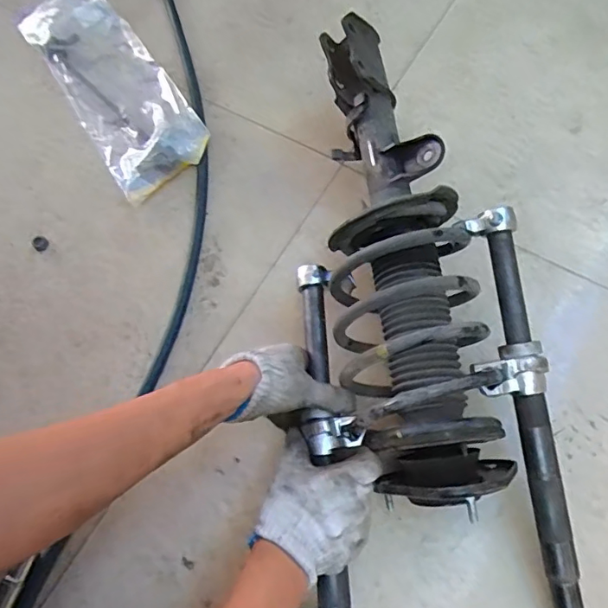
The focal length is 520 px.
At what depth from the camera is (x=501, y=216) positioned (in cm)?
53.9

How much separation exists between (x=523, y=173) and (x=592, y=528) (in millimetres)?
467

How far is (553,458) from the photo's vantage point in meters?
0.516

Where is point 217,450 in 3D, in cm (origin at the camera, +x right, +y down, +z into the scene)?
(-10.0, 16.9, 59.7)

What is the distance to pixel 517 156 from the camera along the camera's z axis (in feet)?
2.476

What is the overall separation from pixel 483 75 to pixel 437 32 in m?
0.116

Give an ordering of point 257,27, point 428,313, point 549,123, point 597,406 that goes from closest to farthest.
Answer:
1. point 428,313
2. point 597,406
3. point 549,123
4. point 257,27

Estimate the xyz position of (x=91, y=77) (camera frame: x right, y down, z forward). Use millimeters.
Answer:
(-328, -349, 812)

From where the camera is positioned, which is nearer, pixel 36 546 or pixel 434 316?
pixel 36 546

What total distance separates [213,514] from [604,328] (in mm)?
524

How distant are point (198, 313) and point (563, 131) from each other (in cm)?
57.9

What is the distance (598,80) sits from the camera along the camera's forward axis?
0.789 meters

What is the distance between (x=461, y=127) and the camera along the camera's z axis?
761mm

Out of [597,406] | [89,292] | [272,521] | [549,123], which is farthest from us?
[549,123]

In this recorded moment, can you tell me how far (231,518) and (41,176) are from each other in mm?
541

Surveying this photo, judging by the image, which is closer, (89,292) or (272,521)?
(272,521)

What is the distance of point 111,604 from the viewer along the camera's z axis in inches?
21.45

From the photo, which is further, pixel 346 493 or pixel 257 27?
pixel 257 27

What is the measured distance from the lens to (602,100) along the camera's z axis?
0.773 m

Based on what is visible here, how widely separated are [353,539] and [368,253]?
273 millimetres

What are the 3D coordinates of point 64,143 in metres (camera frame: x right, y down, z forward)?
(-0.356, -0.238, 0.780)

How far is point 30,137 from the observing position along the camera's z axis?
0.782m

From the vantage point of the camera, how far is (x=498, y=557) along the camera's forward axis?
545mm
